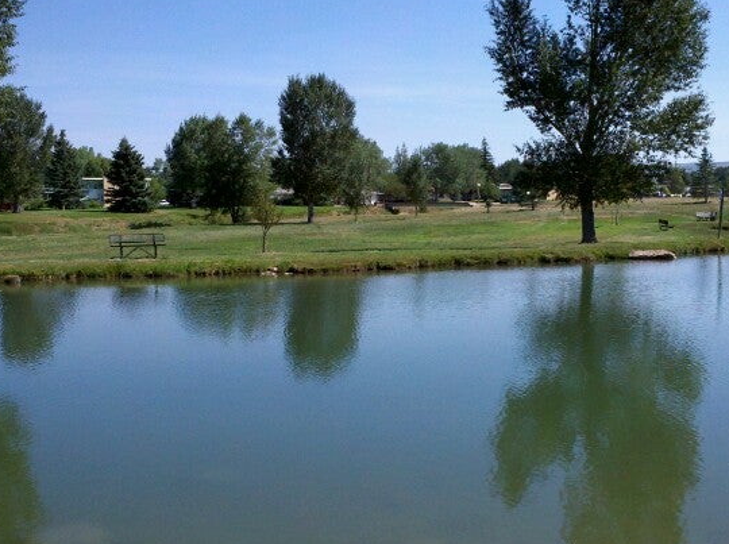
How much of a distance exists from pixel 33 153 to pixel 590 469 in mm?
68224

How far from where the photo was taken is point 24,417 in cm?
1178

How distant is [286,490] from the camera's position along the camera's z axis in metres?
8.54

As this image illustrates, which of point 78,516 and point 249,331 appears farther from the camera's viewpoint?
point 249,331

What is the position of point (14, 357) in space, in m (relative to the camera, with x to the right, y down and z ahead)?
(-6.55, 1.59, 16.13)

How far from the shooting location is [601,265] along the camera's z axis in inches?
1249

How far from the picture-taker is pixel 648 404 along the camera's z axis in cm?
1185

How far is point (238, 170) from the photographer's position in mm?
60622

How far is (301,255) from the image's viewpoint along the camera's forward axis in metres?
32.0

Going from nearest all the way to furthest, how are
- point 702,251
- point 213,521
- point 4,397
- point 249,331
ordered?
point 213,521
point 4,397
point 249,331
point 702,251

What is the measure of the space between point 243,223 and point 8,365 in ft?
157

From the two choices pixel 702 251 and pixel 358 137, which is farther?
pixel 358 137

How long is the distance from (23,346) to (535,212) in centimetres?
5467

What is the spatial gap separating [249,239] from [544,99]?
15.9 metres

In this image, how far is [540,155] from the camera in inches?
1451

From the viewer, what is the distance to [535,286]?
1007 inches

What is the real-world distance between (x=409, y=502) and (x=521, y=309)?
43.7 feet

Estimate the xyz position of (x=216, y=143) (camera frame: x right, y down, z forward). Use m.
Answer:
(-10.48, -9.08, 61.52)

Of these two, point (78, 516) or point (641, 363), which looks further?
point (641, 363)

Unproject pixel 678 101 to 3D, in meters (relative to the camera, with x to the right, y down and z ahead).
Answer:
(12.84, -6.95, 35.11)

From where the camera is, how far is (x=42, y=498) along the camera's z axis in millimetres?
8538

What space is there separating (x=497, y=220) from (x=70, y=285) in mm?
35622

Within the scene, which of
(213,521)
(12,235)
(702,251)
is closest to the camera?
(213,521)
